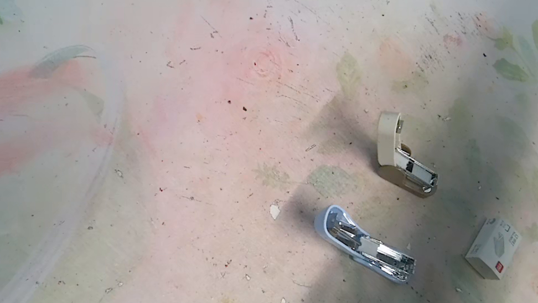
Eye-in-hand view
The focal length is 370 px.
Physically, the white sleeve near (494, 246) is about 2.3 inches in length.
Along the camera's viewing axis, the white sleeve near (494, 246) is 14.5 inches out.
